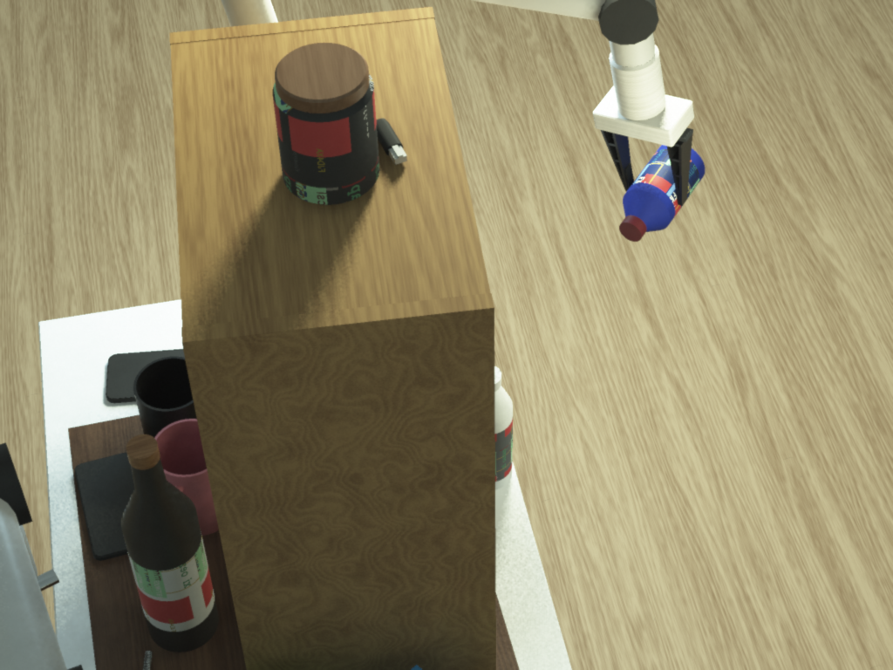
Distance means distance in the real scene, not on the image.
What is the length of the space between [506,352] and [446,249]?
1540 millimetres

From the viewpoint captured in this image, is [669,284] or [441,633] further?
[669,284]

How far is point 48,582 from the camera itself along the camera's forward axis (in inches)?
69.51

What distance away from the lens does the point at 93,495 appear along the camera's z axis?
2020mm

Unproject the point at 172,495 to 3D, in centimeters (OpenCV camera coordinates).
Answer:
(-27.0, 15.8, 174.0)

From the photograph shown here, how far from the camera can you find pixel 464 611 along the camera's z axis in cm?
176.5

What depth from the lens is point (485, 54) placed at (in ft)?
11.734

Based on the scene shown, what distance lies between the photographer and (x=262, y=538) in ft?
5.358

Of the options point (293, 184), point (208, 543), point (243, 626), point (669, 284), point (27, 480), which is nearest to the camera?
point (293, 184)

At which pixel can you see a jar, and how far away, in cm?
(326, 123), 145.9 cm

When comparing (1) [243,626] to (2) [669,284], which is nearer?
(1) [243,626]

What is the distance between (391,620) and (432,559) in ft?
0.344

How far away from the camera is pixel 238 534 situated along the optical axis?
1623mm

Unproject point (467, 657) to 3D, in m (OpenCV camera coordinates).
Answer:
(0.022, 0.333, 1.826)

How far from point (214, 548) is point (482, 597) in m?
0.372

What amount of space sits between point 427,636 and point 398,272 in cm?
47.4

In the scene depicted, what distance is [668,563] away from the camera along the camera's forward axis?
2.724 m

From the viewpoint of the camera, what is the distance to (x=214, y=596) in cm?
188.1

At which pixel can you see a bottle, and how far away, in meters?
(656, 195), 2.076 meters
